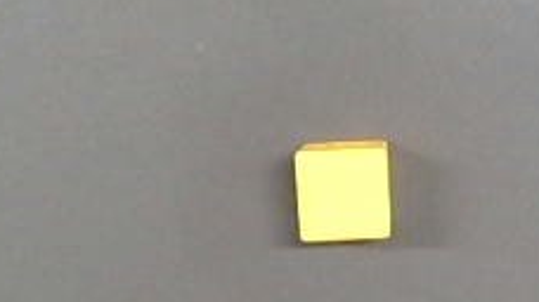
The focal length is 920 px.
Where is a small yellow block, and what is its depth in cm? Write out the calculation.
Location: (341, 175)
Endpoints: (340, 143), (345, 240)
Size in pixels = sqrt((345 - 340)^2 + (240 - 143)^2) = 97 px
Actual size ≈ 5.2 cm
Depth = focal length * actual size / size in pixels = 920 * 5.2 / 97 = 49.3 cm
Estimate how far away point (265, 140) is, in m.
0.539
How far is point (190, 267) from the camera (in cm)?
55.6
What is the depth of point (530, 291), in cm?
55.1
